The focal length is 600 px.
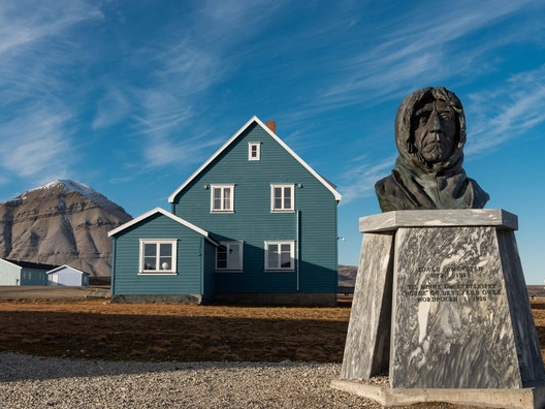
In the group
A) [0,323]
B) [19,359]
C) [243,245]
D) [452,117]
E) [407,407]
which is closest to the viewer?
[407,407]

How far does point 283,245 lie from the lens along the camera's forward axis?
3000cm

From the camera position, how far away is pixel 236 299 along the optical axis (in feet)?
97.2

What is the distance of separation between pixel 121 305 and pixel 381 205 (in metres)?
20.1

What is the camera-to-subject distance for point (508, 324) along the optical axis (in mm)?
6176

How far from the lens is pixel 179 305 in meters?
25.4

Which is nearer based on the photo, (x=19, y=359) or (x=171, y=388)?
(x=171, y=388)

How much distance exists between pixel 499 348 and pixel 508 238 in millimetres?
1301

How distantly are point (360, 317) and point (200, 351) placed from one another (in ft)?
17.4

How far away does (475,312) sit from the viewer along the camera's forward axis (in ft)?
20.4

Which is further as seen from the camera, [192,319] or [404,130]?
[192,319]

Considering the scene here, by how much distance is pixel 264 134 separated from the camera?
30.3 m

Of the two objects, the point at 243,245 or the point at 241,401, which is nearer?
the point at 241,401

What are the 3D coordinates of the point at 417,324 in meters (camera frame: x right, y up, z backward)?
(1.50, -1.25, -6.26)

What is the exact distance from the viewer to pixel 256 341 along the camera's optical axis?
13067 millimetres

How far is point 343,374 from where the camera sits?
7.03 metres

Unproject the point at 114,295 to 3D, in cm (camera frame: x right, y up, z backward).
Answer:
(-710, -410, -2645)

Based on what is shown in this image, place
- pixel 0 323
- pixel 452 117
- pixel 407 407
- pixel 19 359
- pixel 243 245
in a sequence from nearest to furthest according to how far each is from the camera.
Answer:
pixel 407 407 < pixel 452 117 < pixel 19 359 < pixel 0 323 < pixel 243 245

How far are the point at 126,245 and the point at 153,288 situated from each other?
2293mm

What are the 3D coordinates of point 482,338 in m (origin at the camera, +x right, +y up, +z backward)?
(2.14, -1.37, -6.19)

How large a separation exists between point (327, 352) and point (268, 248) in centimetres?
1831

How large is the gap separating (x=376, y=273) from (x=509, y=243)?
1507 millimetres

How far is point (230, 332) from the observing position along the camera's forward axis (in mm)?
14820
